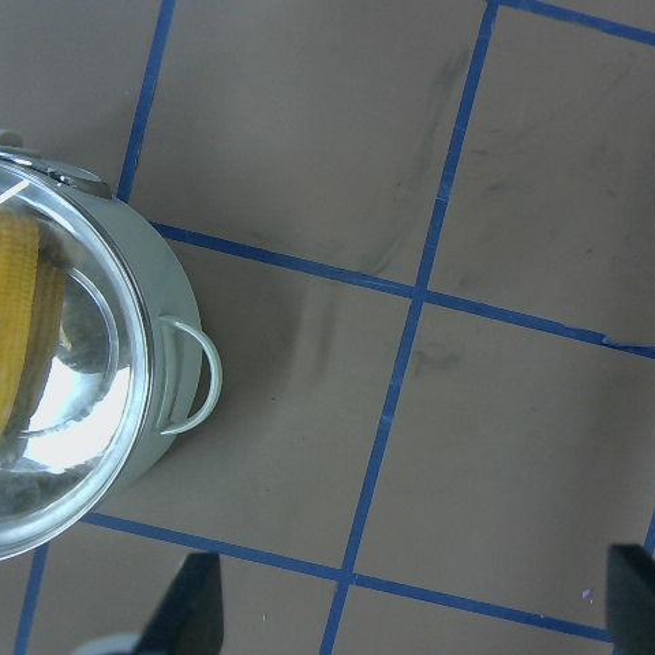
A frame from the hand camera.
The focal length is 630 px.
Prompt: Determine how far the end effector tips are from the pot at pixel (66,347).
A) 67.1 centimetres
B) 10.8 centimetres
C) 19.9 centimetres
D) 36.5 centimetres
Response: D) 36.5 centimetres

